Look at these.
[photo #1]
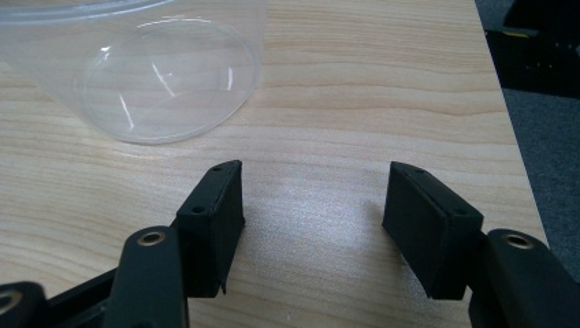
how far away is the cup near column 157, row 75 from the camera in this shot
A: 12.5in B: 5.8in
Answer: B: 5.8in
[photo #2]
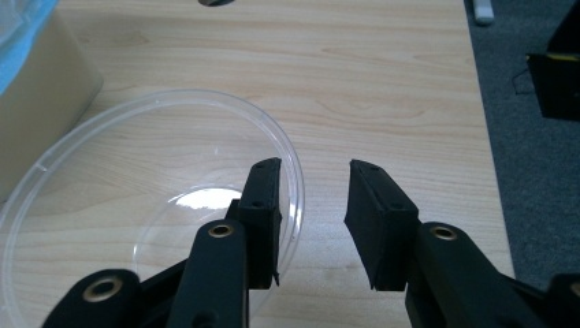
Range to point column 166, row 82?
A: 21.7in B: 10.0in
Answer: B: 10.0in
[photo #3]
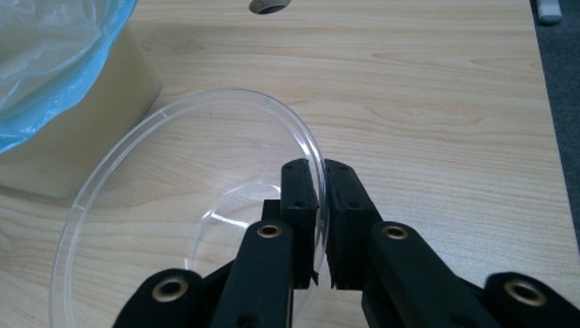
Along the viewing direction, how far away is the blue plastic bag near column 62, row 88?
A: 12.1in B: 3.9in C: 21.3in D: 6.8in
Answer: D: 6.8in
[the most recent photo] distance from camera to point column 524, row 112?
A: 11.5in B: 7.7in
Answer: B: 7.7in
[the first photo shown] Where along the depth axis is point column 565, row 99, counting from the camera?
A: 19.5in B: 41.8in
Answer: B: 41.8in
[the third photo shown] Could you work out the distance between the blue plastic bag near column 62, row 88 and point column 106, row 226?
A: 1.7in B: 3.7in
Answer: B: 3.7in
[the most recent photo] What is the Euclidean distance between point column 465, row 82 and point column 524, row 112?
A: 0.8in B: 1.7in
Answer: B: 1.7in
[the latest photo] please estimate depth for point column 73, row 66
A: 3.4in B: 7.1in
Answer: B: 7.1in
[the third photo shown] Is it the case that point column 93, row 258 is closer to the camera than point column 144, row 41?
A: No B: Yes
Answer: B: Yes
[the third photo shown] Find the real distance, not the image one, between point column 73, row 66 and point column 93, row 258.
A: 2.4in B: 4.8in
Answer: B: 4.8in
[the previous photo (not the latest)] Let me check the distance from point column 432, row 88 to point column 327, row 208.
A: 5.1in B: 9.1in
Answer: A: 5.1in
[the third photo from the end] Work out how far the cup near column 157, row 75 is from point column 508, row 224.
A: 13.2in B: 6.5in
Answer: B: 6.5in
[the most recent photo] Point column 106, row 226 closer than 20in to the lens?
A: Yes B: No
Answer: A: Yes
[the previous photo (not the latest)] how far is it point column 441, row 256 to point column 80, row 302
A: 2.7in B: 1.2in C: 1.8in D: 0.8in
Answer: A: 2.7in
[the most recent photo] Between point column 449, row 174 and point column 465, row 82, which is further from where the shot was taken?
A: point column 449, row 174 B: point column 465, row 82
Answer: B: point column 465, row 82
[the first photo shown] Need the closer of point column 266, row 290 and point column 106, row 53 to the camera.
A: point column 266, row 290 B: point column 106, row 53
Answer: A: point column 266, row 290
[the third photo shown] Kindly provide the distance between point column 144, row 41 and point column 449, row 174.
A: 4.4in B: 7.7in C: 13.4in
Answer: C: 13.4in
